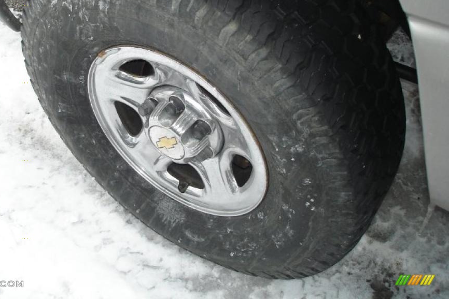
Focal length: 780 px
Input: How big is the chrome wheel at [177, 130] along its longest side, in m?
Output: 0.430 m.
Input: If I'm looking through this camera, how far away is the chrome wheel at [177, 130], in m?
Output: 1.497 m.
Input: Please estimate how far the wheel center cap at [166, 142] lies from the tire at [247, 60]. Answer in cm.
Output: 33.0 cm.
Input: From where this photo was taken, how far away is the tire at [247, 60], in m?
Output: 1.290 m.
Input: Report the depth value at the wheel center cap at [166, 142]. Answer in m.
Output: 1.549 m.
